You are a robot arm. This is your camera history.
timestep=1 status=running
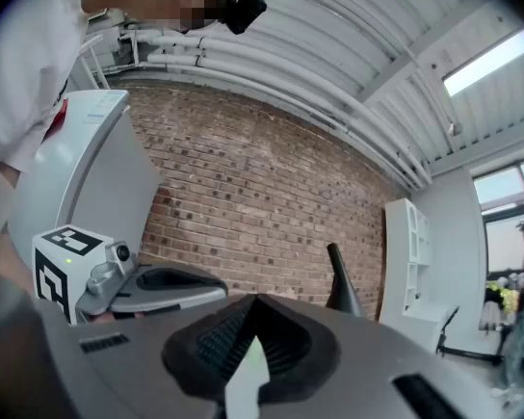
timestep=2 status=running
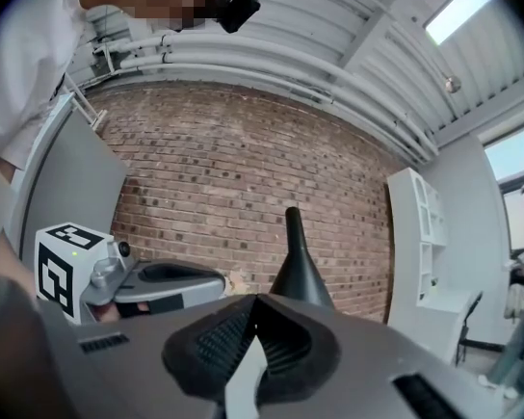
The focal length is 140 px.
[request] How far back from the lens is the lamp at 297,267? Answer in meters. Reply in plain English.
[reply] Maybe 0.286m.
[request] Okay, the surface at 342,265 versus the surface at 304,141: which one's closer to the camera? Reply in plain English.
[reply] The surface at 342,265, by the look of it.
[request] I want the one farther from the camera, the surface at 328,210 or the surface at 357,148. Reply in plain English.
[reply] The surface at 357,148 is the farther one.
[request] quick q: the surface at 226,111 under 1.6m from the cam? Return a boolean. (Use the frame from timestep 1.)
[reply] True
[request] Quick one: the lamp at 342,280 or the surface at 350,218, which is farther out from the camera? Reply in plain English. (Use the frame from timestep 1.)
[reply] That would be the surface at 350,218.
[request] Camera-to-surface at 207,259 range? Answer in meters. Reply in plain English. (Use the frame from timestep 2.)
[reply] 0.730m, roughly.
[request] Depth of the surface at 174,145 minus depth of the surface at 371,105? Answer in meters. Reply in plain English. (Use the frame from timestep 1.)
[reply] Close to -0.285m.
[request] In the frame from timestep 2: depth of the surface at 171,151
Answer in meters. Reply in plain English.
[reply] It's 0.829m away.
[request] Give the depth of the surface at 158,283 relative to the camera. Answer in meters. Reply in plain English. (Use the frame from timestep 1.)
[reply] Roughly 0.138m from the viewpoint.
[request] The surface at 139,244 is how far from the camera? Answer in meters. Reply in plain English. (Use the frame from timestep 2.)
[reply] Estimated at 0.650m.
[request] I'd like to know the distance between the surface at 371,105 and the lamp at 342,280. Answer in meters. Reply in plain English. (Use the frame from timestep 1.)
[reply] Around 1.779m.
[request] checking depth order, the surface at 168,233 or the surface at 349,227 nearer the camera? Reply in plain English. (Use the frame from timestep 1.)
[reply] The closer one is the surface at 168,233.
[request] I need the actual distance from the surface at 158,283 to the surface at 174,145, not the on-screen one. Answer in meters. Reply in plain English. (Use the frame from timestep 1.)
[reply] Close to 1.026m.
